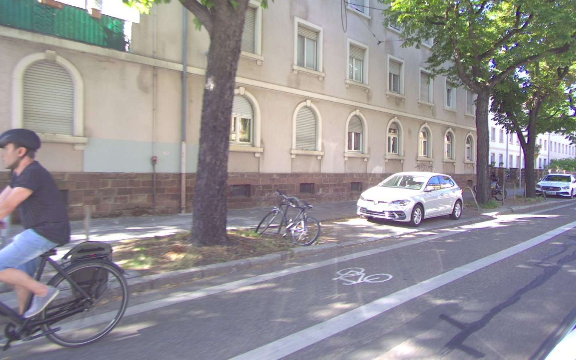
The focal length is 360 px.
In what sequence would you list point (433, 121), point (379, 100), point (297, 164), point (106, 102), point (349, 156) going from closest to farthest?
1. point (106, 102)
2. point (297, 164)
3. point (349, 156)
4. point (379, 100)
5. point (433, 121)

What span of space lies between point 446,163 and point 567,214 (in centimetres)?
892

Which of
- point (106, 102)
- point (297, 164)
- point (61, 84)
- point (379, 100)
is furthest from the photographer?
point (379, 100)

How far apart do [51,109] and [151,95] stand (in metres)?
2.36

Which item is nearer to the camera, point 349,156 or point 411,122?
point 349,156

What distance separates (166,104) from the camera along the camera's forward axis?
32.6 feet

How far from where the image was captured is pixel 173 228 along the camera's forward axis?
25.4ft

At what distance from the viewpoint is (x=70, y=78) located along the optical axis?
8.46m

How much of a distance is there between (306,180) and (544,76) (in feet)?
43.4

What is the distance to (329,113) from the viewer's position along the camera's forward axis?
14.4 meters

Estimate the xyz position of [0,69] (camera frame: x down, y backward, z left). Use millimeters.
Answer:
(-2264, -7465, 6152)

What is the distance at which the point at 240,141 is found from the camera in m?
11.8

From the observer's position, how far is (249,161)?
11907 millimetres

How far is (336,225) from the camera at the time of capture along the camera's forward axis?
9.38 meters

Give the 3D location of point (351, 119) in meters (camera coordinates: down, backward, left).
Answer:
(-2.55, -15.55, -2.77)

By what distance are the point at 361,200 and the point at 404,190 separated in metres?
1.20

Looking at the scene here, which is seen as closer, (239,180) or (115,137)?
(115,137)

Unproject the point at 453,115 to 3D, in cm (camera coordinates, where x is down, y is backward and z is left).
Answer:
(-382, -2185, -1009)

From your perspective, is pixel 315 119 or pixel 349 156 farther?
pixel 349 156

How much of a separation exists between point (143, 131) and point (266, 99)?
14.3 feet

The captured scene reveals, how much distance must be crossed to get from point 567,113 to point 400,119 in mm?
18364

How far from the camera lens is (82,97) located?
27.9 feet

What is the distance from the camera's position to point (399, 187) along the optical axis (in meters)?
10.2
